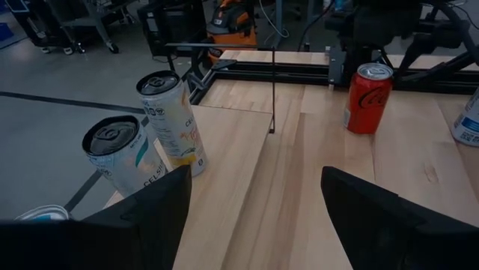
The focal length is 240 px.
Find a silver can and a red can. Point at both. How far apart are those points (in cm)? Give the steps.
Silver can: pixel (465, 128), depth ≈ 41.0 cm
Red can: pixel (371, 82), depth ≈ 39.3 cm
Gap across the image ≈ 18.6 cm
Depth gap = 41.0 - 39.3 = 1.7 cm
Distance = sqrt(gap across the image^2 + depth gap^2) = sqrt(18.6^2 + 1.7^2) = 18.7 cm
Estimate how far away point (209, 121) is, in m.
0.476
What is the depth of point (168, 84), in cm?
28.7
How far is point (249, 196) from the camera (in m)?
0.395
